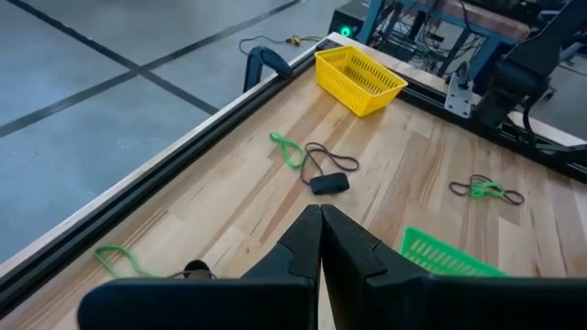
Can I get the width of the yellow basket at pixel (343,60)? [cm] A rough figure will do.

16 centimeters.

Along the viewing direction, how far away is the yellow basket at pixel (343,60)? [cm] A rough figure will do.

61 centimeters.

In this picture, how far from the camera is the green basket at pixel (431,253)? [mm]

324 millimeters.

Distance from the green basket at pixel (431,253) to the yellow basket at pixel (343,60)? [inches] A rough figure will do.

17 inches.

